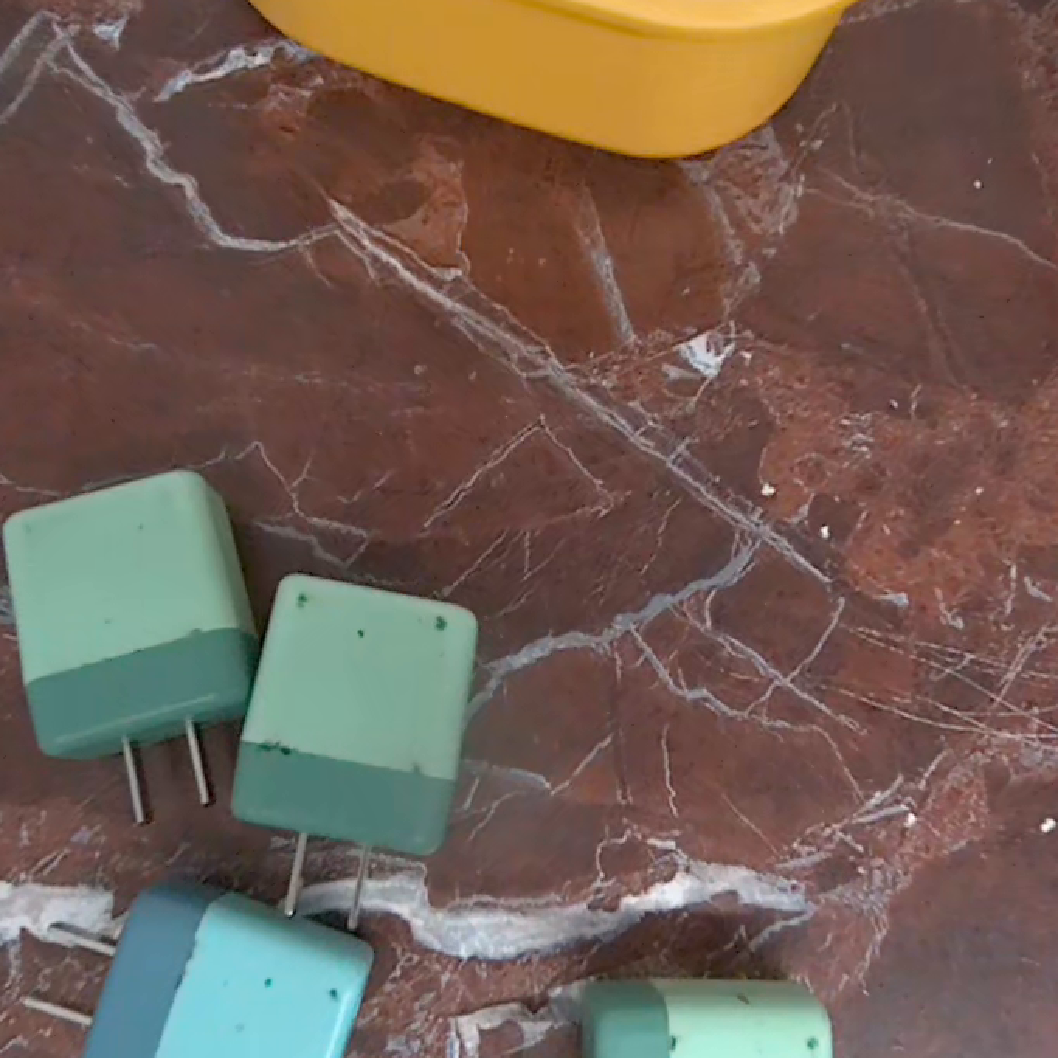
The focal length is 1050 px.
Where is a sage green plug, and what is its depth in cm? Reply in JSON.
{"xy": [124, 574], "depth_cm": 20.1}
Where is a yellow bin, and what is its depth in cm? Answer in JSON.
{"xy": [619, 11], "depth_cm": 17.8}
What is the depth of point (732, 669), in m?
0.231
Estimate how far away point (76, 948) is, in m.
0.216
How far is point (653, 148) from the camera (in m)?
0.232
